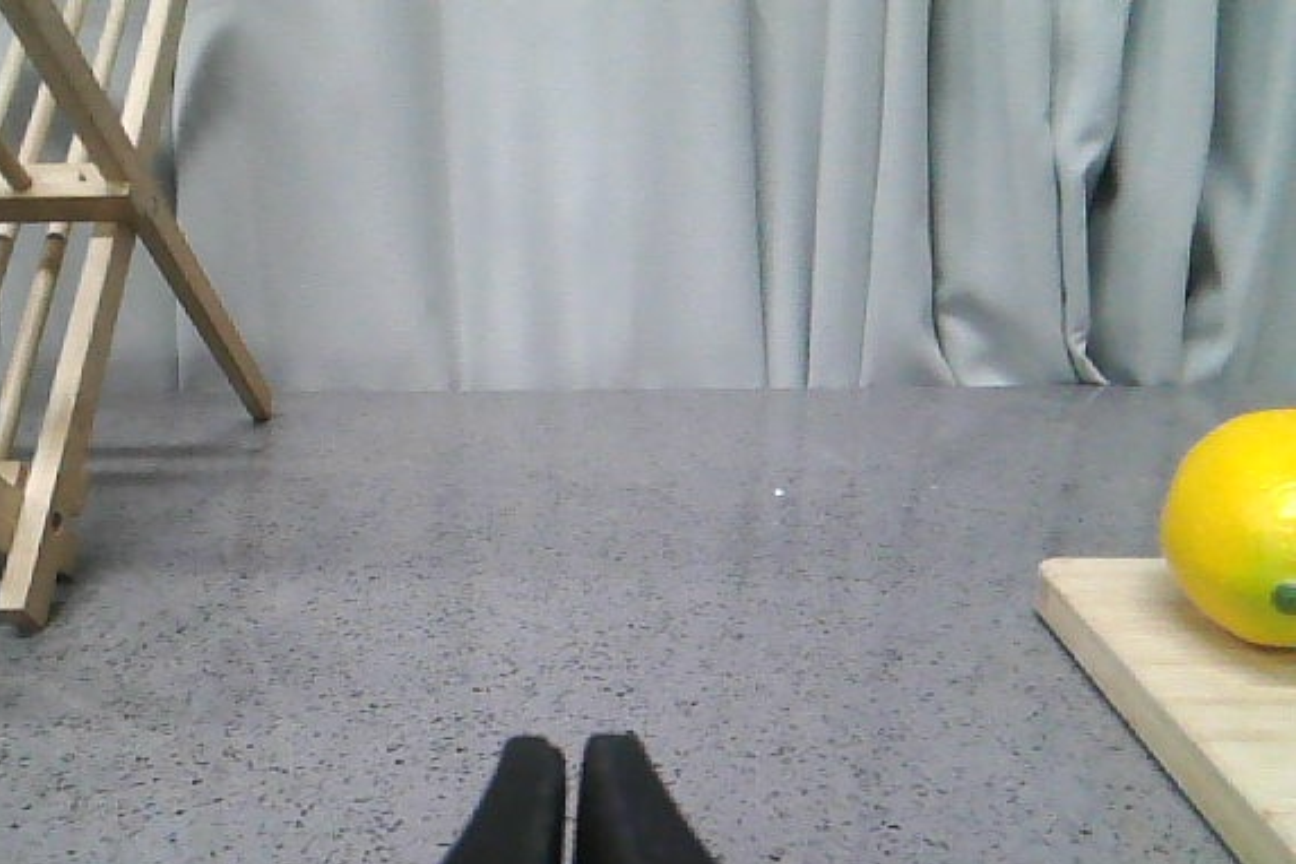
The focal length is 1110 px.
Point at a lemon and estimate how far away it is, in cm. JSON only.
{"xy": [1229, 521], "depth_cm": 30.5}
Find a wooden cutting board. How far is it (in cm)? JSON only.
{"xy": [1208, 700], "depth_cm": 29.7}
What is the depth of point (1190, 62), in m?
0.613
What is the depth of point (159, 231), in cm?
48.0
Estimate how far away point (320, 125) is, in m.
0.658
